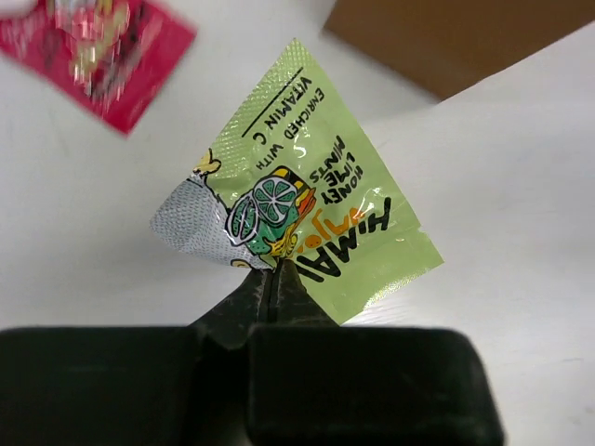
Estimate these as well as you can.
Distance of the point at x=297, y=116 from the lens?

11.5 cm

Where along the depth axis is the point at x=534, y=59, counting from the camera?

31.0 cm

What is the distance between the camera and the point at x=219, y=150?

11.6 cm

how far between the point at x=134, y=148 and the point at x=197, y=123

4.7 cm

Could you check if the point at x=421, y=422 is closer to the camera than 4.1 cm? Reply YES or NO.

YES

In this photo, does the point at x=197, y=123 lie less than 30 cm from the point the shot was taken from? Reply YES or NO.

YES

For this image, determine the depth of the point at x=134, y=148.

25.0 cm

